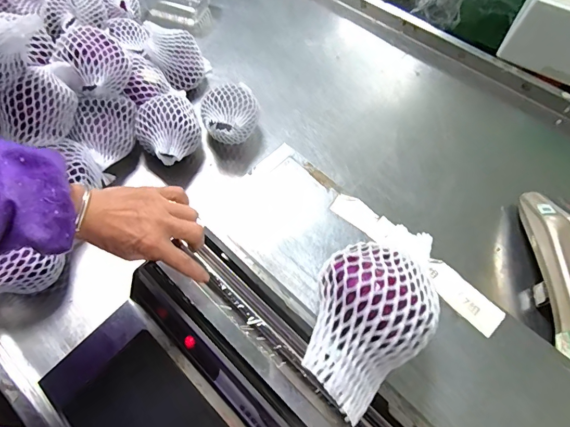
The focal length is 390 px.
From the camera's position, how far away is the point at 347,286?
0.36m

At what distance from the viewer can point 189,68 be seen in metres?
0.80

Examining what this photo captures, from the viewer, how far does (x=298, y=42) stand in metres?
0.95

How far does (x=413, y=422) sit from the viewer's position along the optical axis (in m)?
0.41

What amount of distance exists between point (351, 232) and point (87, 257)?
0.43 meters

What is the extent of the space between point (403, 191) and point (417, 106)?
0.24 metres

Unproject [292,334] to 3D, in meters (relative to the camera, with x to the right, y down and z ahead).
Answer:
(0.006, 0.134, 0.440)

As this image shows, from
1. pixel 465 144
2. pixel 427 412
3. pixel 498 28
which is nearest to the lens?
pixel 427 412

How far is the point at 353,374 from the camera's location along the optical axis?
0.35 meters

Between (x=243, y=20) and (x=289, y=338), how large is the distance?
2.708ft

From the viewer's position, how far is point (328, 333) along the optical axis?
35.3cm

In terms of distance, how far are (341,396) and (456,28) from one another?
216.1 centimetres

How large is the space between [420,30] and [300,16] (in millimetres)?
302

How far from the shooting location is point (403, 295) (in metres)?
0.36

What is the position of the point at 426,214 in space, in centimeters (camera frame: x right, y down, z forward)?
(25.5, 0.1, 75.6)

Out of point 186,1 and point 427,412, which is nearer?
point 427,412

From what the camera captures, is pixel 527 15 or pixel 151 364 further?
pixel 527 15

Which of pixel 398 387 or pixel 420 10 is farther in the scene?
pixel 420 10

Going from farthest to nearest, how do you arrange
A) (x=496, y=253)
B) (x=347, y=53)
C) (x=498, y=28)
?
(x=498, y=28), (x=347, y=53), (x=496, y=253)

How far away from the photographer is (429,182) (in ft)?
2.60

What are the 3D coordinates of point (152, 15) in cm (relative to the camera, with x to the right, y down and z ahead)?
(-33.9, -50.6, 95.0)

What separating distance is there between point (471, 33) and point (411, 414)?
212.1 centimetres

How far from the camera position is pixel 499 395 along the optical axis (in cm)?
44.1
